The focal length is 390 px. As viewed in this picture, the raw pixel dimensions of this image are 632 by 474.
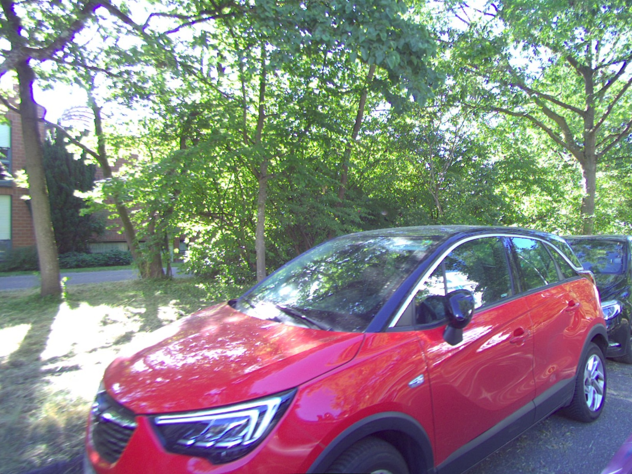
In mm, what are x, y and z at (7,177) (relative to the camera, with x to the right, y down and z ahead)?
(-5999, -1125, 7949)

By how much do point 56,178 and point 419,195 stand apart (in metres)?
14.0

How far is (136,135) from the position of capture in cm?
1109

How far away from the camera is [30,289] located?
31.5 ft

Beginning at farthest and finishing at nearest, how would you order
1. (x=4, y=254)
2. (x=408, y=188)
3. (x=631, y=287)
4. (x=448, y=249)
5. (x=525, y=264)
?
(x=4, y=254) > (x=408, y=188) > (x=631, y=287) > (x=525, y=264) > (x=448, y=249)

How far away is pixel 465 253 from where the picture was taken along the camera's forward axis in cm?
239

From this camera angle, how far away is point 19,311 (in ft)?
23.1

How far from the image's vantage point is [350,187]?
10853mm

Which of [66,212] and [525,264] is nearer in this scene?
[525,264]

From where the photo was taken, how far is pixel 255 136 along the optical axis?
593 centimetres

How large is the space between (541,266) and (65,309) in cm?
723

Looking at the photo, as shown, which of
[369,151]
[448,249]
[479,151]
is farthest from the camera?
[369,151]

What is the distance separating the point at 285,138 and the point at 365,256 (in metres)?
3.60

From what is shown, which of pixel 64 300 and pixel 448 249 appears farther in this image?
pixel 64 300

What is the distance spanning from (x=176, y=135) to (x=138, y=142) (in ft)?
9.42

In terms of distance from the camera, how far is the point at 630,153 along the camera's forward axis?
23964 millimetres

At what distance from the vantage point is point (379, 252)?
245 cm

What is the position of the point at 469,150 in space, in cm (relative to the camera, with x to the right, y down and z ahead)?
(419, -226, 1043)

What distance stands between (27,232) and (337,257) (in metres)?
17.6

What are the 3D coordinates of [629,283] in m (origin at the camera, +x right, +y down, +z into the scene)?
(3.80, 0.54, 4.57)

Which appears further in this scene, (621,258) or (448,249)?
(621,258)

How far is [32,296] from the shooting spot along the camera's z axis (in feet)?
26.1

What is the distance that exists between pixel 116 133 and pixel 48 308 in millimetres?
5968
